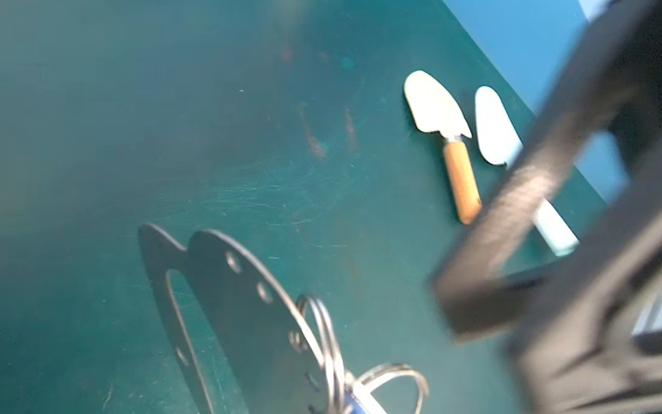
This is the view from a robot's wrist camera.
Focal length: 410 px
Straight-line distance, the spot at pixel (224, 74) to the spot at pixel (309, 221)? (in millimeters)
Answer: 146 mm
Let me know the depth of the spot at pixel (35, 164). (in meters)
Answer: 0.270 m
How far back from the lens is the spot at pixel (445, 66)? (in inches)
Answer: 20.6 in
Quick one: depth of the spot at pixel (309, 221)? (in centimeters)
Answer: 33.9 cm
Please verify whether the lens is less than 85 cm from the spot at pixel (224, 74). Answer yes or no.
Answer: yes
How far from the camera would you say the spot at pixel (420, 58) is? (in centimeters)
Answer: 50.7 cm
